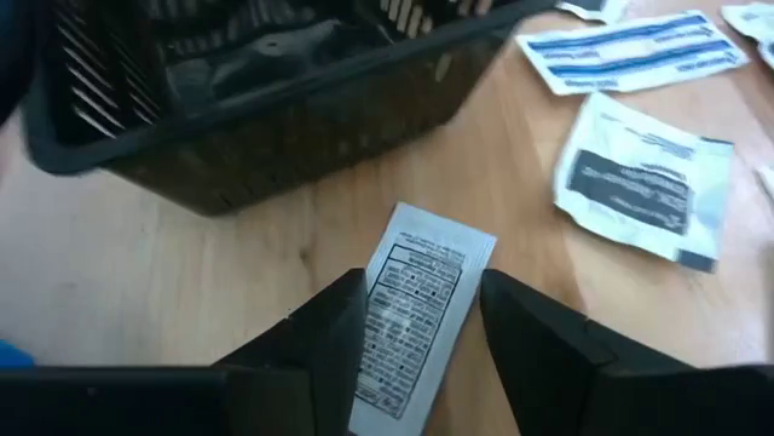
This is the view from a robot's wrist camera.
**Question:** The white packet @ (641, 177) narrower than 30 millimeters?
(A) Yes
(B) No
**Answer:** B

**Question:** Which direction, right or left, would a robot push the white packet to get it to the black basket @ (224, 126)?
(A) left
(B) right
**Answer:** A

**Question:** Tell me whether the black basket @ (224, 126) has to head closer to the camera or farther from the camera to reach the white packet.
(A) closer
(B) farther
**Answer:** B

